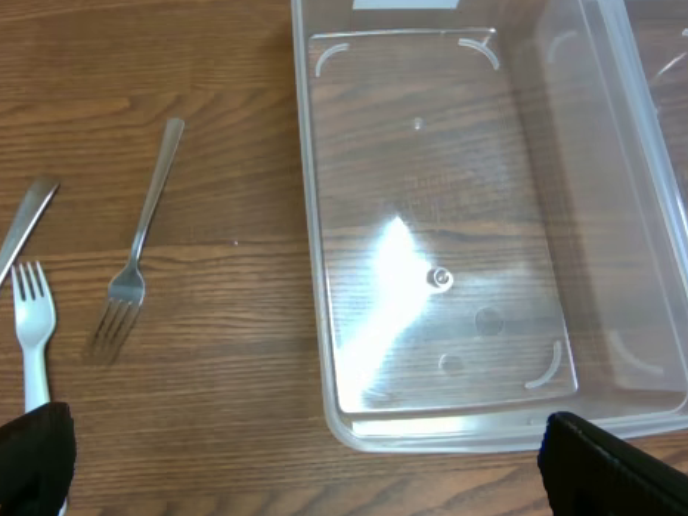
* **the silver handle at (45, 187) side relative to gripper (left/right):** left
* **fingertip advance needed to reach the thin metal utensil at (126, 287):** 207 mm
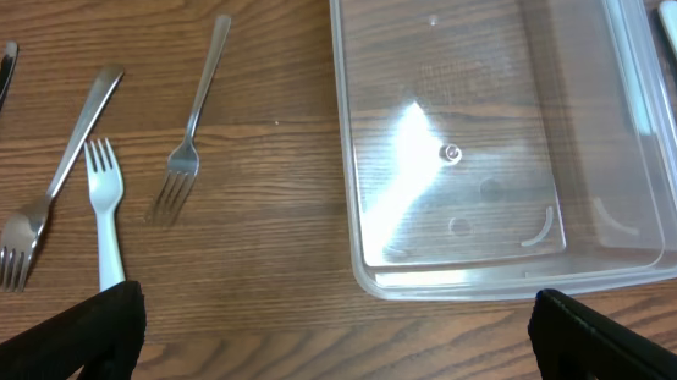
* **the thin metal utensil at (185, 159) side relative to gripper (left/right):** left
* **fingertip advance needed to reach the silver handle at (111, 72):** 252 mm
